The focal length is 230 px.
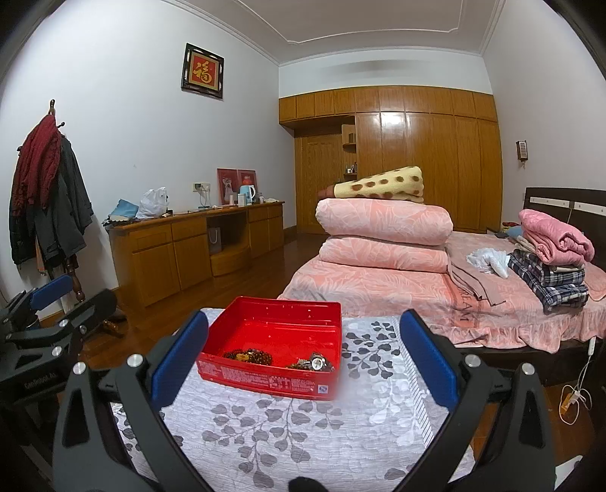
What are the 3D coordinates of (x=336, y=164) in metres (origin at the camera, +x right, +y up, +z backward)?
(0.553, 1.464, -3.870)

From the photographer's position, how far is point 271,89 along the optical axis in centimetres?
326.2

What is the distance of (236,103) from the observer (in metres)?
2.63

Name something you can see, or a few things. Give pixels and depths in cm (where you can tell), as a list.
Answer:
- bench (303, 435): 24.5 cm
- bed (398, 291): 84.4 cm
- red tin (265, 380): 31.7 cm
- bead bracelet (248, 356)

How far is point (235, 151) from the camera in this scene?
2775 mm

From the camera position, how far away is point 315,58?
3.07m

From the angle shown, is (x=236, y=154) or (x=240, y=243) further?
(x=236, y=154)

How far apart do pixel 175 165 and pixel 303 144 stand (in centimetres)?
267.9

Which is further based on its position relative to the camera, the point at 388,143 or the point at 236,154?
the point at 388,143

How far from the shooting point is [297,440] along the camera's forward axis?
0.777 feet

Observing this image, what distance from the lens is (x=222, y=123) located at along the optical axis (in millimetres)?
2480

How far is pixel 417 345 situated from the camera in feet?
0.29

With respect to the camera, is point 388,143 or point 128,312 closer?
point 128,312

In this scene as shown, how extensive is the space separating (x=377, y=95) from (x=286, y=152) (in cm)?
189.2

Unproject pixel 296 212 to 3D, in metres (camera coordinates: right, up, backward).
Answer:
(-0.156, 0.695, -4.430)

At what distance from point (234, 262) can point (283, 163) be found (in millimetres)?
2347

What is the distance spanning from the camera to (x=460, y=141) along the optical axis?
2561mm

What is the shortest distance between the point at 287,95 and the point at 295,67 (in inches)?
24.37
